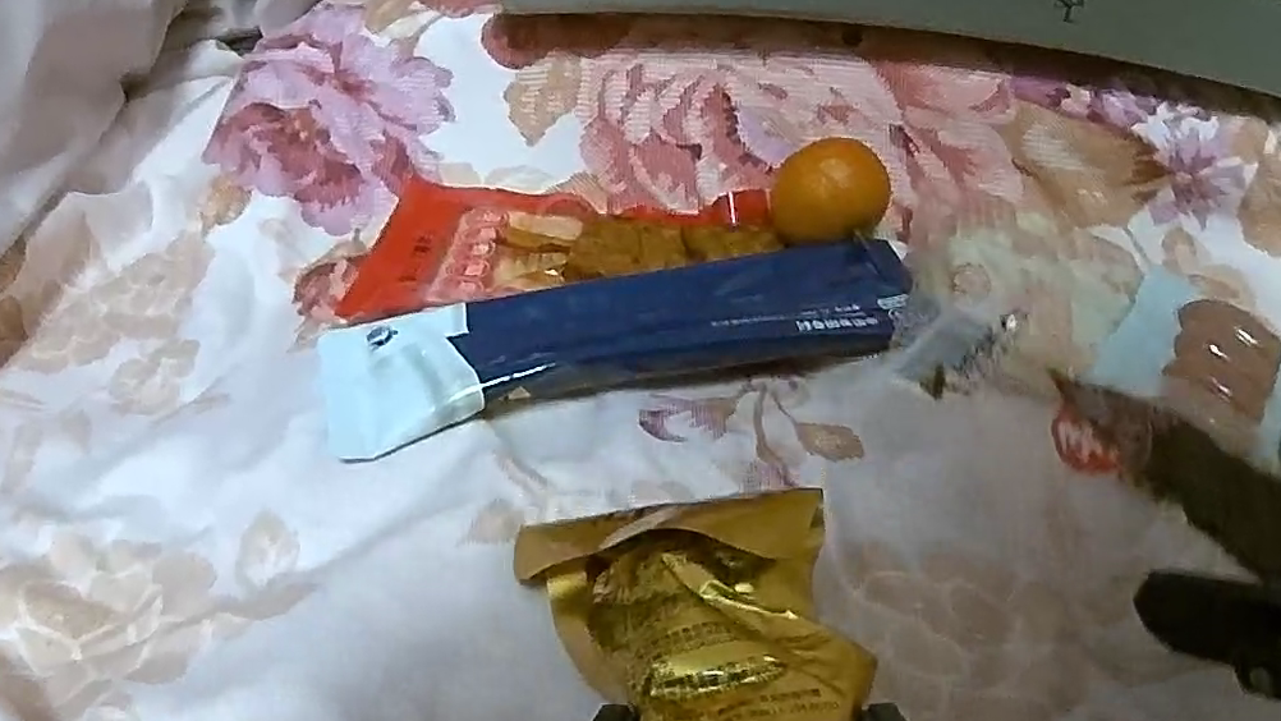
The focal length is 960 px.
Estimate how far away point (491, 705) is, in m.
0.17
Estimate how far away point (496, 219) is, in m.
0.30
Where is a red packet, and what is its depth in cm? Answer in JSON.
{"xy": [497, 247], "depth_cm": 28.8}
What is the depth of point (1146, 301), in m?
0.27
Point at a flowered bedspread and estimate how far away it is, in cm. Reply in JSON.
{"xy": [101, 541], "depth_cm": 19.3}
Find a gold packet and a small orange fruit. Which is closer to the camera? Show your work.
Gold packet: at (728, 707), depth ≈ 14.8 cm
Small orange fruit: at (836, 192), depth ≈ 27.1 cm
Compare the depths: 14.8 < 27.1
Closer: gold packet
